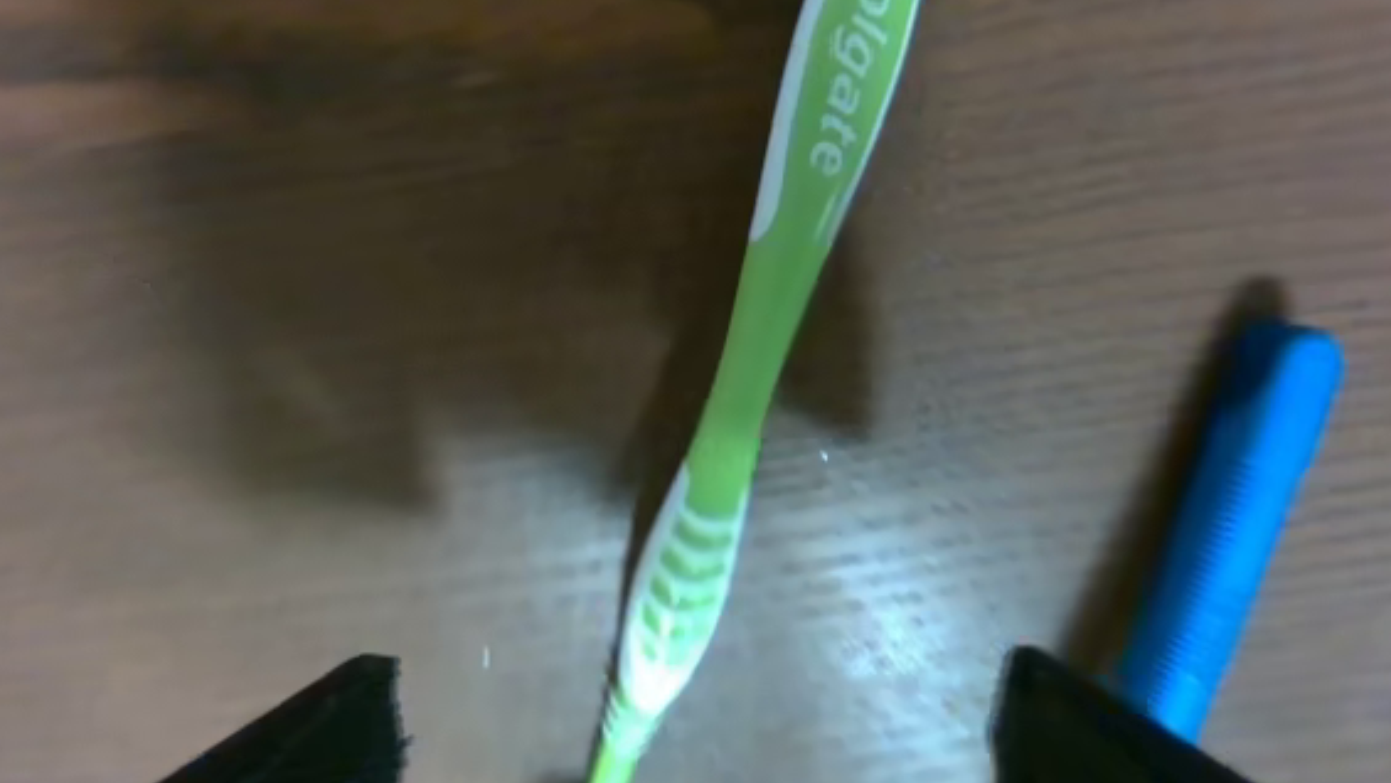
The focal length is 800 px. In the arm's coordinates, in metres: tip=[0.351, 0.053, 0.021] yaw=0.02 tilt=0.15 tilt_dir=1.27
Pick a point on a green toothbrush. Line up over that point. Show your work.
Green toothbrush: pixel (739, 434)
Where the gripper would land: (666, 592)
Gap right in the image ≈ 0.009 m
Gap up in the image ≈ 0.024 m
Image right, in the arm's axes = (cos(yaw), sin(yaw)) = (cos(0.02), sin(0.02)) = (1.000, 0.020)
Image up, in the arm's axes = (-sin(yaw), cos(yaw)) = (-0.020, 1.000)
Move = gap right * image right + gap up * image up = 0.009 * (1.000, 0.020) + 0.024 * (-0.020, 1.000) = (0.009, 0.024) m
Goal = tip + move = (0.351, 0.053) + (0.009, 0.024) = (0.360, 0.077) m
Distance to move = sqrt(0.009^2 + 0.024^2) = 0.026 m
Lined up before the move (within 0.02 m)? 0.026 >= 0.02, so no
